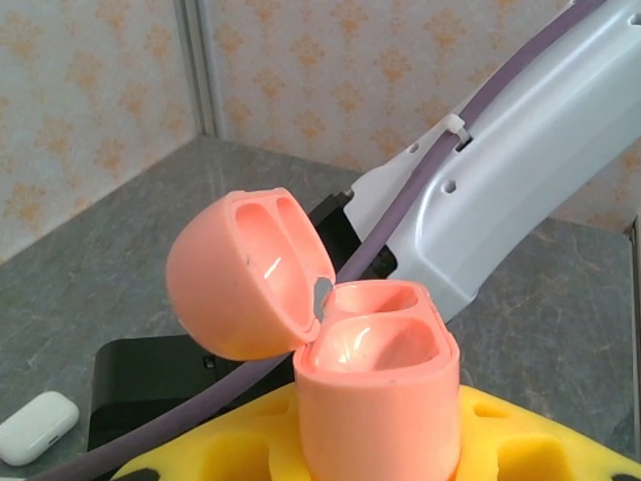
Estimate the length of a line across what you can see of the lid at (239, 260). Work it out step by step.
Actual size ~ 2.0 cm
Opposite edges: (212, 204), (285, 352)
Apparent size = sqrt((285 - 212)**2 + (352 - 204)**2) = 165 px
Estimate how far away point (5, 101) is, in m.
0.590
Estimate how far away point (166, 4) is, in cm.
77.8
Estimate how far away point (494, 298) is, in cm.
58.9
